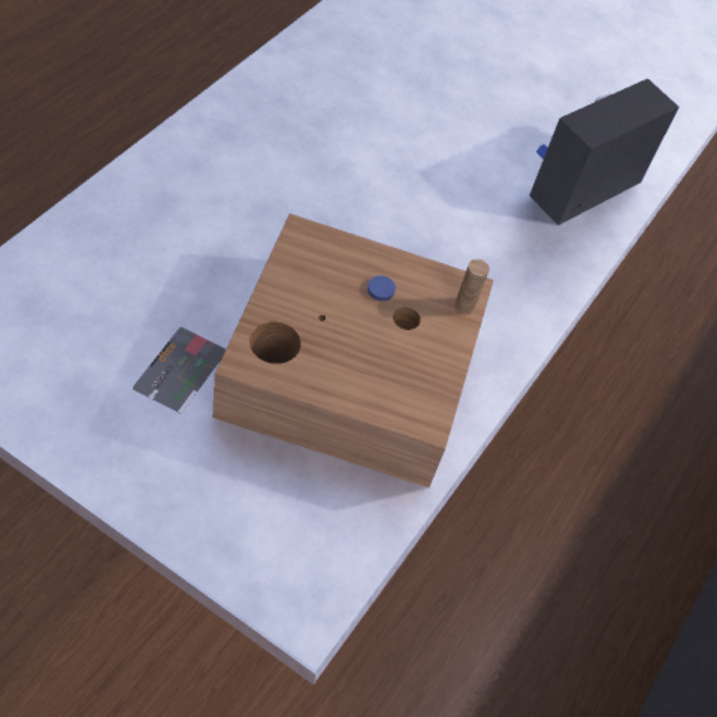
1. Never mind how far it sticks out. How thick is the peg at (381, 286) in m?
0.027
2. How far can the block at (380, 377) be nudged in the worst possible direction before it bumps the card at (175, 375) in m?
0.014
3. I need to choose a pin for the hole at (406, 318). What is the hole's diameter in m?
0.027
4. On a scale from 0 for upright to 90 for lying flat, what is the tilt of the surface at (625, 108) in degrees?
90
